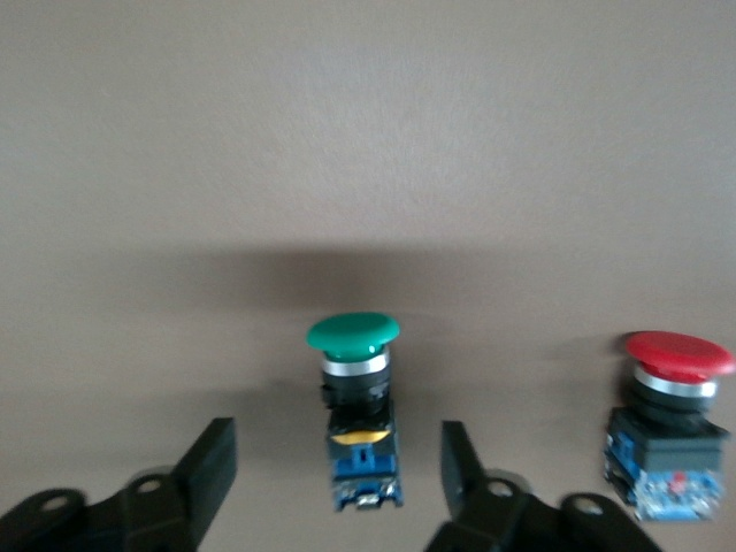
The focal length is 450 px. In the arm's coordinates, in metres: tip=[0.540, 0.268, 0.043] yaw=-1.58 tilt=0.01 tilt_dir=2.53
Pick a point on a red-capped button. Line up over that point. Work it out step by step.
Red-capped button: at (675, 357)
Spot straight below the gripper: (343, 425)
Gap right in the picture ≈ 0.136 m
Gap up in the picture ≈ 0.023 m
Picture right, in the arm's axes = (cos(yaw), sin(yaw)) = (cos(-1.58), sin(-1.58)) = (-0.009, -1.000)
Picture up, in the arm's axes = (-sin(yaw), cos(yaw)) = (1.000, -0.009)
Move = gap right × picture right + gap up × picture up = 0.136 × (-0.009, -1.000) + 0.023 × (1.000, -0.009) = (0.022, -0.136) m
Goal = tip + move = (0.540, 0.268) + (0.022, -0.136) = (0.562, 0.132) m
Distance to move = √(0.022² + (-0.136)²) = 0.138 m
Already lined up (within 0.02 m)? 0.138 ≥ 0.02, so no
